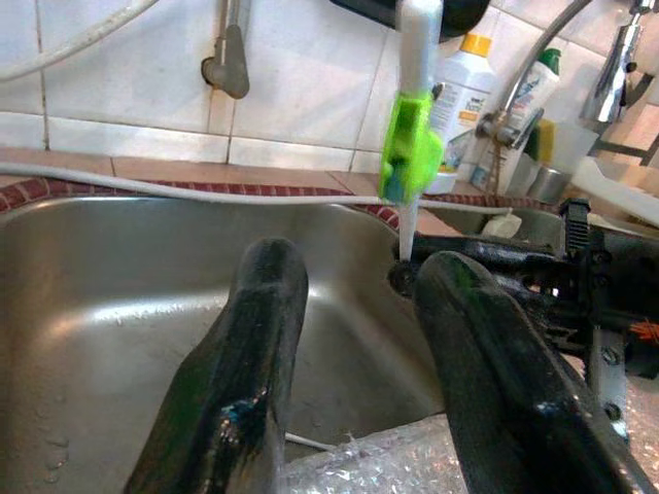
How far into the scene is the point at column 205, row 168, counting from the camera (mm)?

501

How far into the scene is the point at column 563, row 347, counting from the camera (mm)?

178

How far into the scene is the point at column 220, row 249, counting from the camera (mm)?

484

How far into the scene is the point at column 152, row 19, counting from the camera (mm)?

416

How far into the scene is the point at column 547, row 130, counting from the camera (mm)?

698

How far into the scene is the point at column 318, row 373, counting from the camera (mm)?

476

